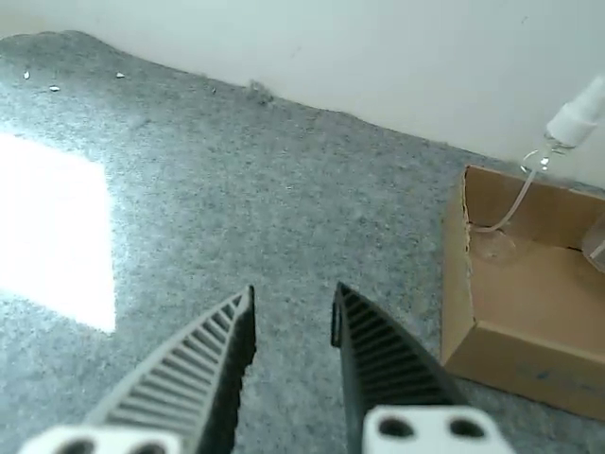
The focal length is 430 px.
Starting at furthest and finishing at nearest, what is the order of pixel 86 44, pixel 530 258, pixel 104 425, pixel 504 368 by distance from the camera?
pixel 86 44 → pixel 530 258 → pixel 504 368 → pixel 104 425

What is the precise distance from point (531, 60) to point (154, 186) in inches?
15.80

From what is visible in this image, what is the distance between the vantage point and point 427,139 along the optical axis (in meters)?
0.499

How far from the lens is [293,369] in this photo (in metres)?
0.279

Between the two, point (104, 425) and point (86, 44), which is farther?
point (86, 44)

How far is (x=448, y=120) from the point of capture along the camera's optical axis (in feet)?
1.705

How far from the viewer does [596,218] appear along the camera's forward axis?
1.198 ft

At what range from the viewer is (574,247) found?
395 mm

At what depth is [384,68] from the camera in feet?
1.645

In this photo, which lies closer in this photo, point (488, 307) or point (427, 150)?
point (488, 307)

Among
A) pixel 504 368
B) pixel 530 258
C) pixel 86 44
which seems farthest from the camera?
pixel 86 44

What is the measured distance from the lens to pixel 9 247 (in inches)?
12.59

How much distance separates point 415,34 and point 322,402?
392 mm

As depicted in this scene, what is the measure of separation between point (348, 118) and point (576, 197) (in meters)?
0.256

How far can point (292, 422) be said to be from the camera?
25.4 cm

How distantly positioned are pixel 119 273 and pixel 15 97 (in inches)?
11.32

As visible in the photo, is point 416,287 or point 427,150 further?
point 427,150

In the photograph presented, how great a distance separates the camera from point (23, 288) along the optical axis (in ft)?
0.971

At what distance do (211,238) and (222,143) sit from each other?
0.137 metres

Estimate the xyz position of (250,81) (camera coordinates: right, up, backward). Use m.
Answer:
(-0.070, 0.199, -0.570)

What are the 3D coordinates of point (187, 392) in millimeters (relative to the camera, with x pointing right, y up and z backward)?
(-23, -33, -87)

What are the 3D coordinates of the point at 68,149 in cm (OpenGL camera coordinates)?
(-22.3, 7.7, -41.0)
